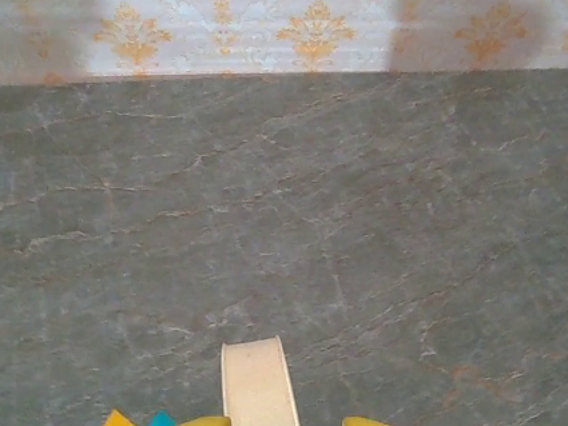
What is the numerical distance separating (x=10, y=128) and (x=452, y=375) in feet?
1.19

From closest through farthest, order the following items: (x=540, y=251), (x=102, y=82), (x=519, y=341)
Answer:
(x=519, y=341)
(x=540, y=251)
(x=102, y=82)

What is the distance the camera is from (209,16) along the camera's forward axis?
0.40 metres

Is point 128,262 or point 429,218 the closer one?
point 128,262

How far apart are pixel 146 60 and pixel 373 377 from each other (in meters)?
0.30

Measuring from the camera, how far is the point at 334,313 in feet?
1.07

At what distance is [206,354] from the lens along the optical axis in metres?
0.31

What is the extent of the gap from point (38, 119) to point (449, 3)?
0.33 m

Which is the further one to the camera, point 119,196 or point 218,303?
point 119,196

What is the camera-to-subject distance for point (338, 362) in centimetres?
30.9

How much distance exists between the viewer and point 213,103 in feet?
1.39

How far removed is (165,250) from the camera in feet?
1.14

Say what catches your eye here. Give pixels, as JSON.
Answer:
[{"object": "teal scrap", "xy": [159, 422]}]

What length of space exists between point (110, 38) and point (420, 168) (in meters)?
0.26

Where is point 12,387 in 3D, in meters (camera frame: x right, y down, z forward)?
(-0.157, 0.101, 0.294)

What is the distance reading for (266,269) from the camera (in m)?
0.34

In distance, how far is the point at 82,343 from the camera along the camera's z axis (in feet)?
1.02

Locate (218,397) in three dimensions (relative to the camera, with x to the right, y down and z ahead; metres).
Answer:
(-0.038, 0.106, 0.295)
